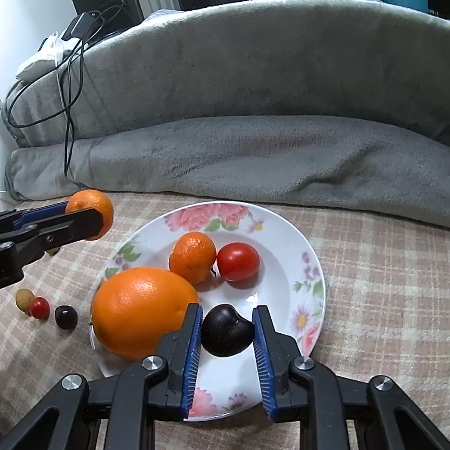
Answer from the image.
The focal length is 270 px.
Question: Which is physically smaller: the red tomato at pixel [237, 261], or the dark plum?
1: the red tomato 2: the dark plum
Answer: 2: the dark plum

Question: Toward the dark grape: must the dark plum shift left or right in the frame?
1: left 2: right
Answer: 1: left

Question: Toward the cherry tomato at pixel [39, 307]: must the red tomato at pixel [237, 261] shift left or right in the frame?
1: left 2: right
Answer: 1: left

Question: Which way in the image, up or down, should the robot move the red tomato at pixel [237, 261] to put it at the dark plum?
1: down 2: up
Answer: 1: down

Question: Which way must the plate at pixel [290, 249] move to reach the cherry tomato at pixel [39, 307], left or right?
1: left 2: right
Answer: 1: left

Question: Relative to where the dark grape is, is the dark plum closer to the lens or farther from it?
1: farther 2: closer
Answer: 2: closer

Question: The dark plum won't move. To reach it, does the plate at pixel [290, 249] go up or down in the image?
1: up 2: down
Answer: 2: down

